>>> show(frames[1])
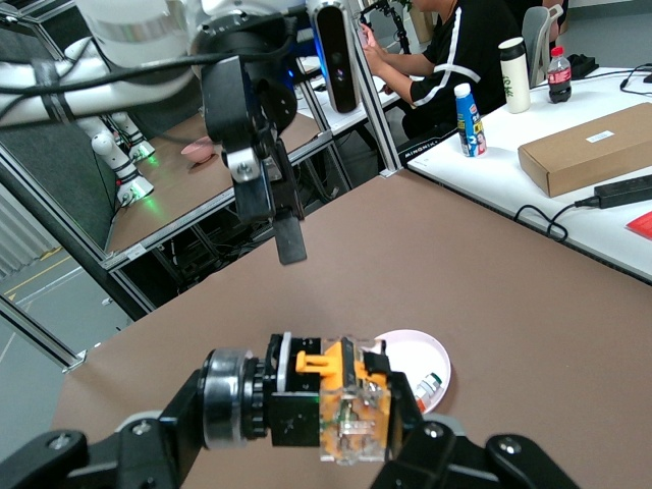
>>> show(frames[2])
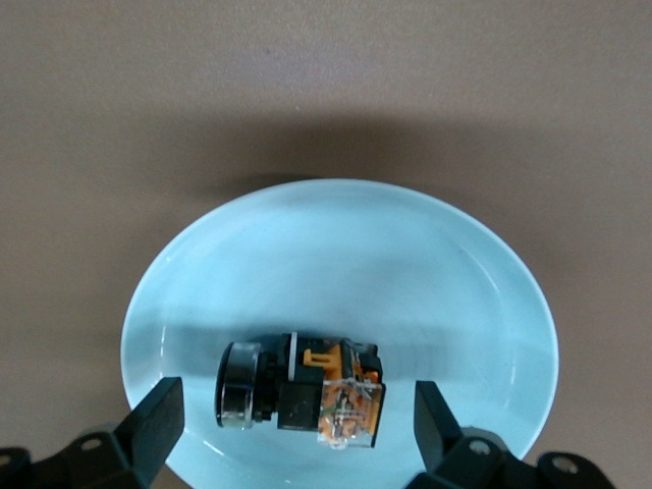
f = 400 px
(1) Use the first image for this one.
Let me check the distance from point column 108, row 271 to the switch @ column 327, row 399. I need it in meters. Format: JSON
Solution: {"value_m": 1.87}
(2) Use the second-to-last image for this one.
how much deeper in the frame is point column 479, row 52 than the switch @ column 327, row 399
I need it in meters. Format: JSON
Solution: {"value_m": 1.32}
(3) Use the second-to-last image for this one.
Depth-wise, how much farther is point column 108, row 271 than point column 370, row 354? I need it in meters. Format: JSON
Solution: {"value_m": 1.58}
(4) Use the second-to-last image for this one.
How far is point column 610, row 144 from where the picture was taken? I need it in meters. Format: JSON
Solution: {"value_m": 0.86}
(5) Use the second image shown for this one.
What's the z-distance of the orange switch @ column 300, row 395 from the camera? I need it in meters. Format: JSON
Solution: {"value_m": 0.16}
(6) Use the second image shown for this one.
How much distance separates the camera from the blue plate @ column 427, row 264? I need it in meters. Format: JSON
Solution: {"value_m": 0.16}
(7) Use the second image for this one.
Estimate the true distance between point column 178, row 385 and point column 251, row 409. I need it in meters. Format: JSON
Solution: {"value_m": 0.03}
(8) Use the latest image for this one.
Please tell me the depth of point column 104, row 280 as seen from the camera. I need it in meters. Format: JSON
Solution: {"value_m": 0.17}
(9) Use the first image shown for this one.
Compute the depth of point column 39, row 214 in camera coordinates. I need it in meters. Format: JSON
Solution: {"value_m": 1.53}
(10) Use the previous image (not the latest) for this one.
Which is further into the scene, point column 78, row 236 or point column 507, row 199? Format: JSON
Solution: {"value": "point column 78, row 236"}
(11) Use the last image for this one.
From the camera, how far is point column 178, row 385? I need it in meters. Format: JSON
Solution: {"value_m": 0.14}
